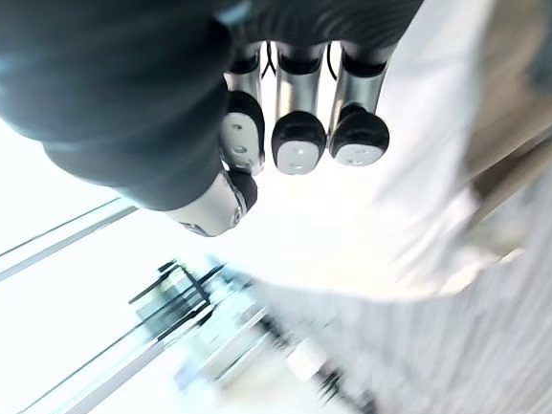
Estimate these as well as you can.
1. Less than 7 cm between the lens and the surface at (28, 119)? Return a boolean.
true
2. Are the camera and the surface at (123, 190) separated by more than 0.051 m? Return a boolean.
true
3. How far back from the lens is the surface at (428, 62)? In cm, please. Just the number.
25
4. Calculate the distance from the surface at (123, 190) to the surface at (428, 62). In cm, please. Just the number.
27
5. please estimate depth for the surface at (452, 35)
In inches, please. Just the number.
9
